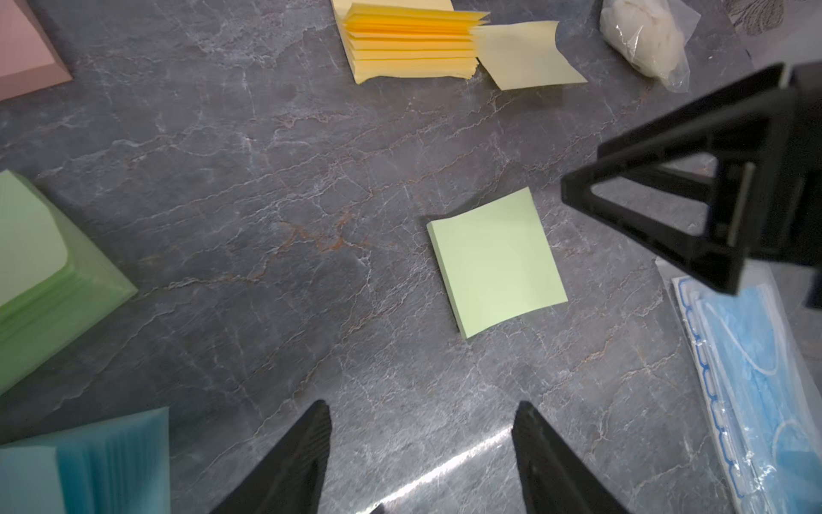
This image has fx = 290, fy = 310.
Would a 5in advance of the TCP along its approach vector fall short of the thin yellow paper at pixel [523, 61]?
Answer: yes
Need to align with the thin yellow paper at pixel [523, 61]: what's my horizontal and vertical correction? A rough figure will do.
Answer: 4in right and 5in up to line up with the thin yellow paper at pixel [523, 61].
Figure out whether the pale green square paper page at pixel [501, 275] lies left or right of the hand.
Answer: Pretty sure it's right.
Checking: how far is the pale green square paper page at pixel [501, 275] from my camera right now? A rough figure will do.
Answer: Somewhere near 8in.
